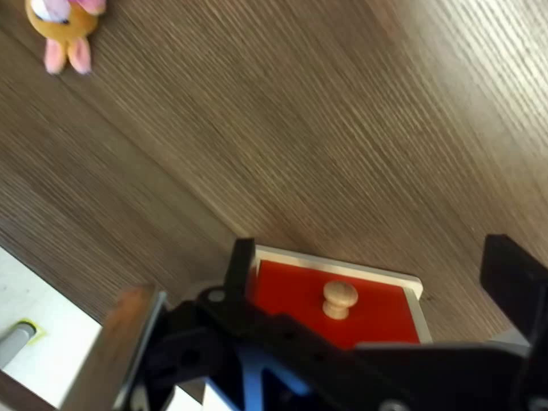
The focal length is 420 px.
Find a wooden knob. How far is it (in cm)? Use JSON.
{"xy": [339, 291], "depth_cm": 28.9}
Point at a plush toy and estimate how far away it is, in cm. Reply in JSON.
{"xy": [63, 19], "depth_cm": 26.6}
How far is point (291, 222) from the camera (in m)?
0.334
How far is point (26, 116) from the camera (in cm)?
31.0
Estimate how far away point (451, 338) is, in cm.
37.4
